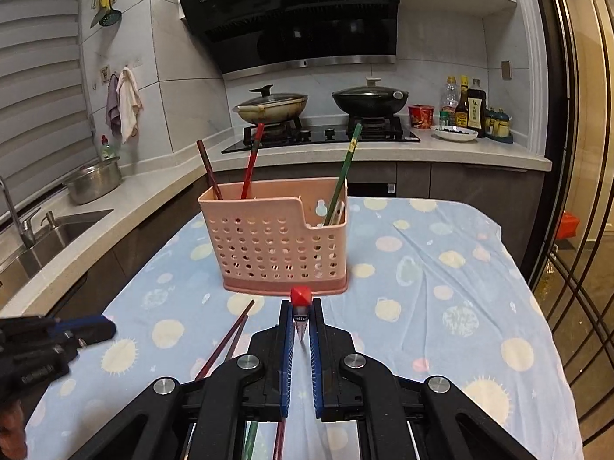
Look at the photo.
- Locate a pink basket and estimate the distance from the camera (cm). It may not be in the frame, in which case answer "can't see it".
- column 277, row 239, 33.5 centimeters
